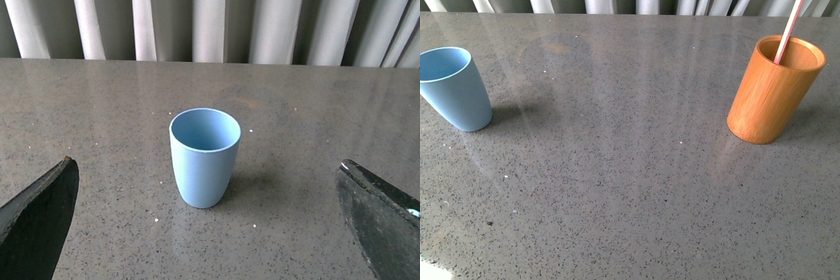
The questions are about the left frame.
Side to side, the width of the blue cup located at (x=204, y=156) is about 69 mm.
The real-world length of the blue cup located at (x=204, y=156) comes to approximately 119 mm.
